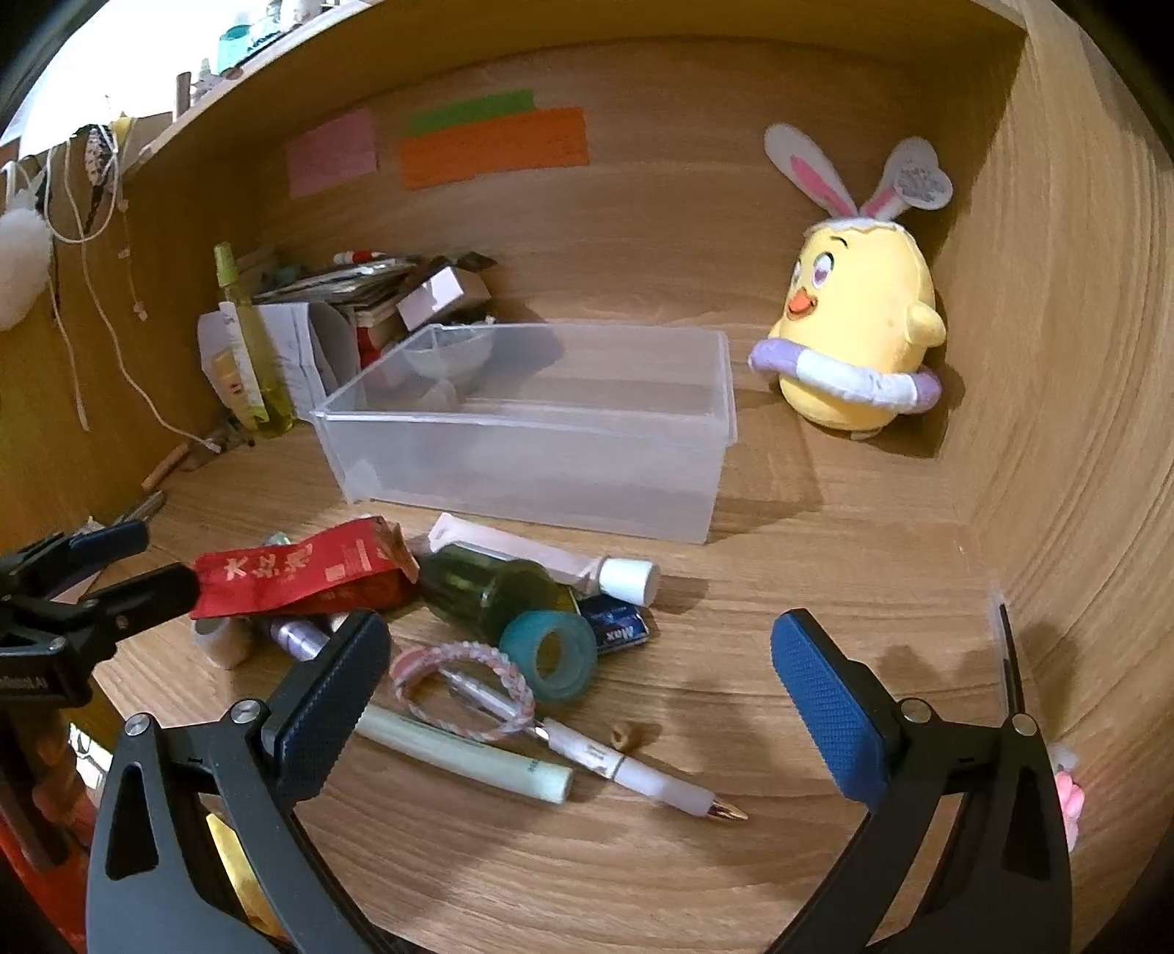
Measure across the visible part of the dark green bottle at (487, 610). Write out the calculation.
Physical size ~ 3.8 cm
Endpoints: (480, 641), (500, 556)
Size in pixels = sqrt((500 - 480)**2 + (641 - 556)**2) = 87 px
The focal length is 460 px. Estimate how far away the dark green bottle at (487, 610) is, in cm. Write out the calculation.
Distance from the camera = focal length * physical size / size in pixels = 460 * 3.8 / 87 = 20.1 cm
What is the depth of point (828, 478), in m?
0.29
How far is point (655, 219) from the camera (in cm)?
37.5
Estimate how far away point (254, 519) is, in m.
0.30
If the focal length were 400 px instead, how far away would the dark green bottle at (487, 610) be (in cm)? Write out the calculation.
Distance from the camera = focal length * physical size / size in pixels = 400 * 3.8 / 87 = 17.5 cm
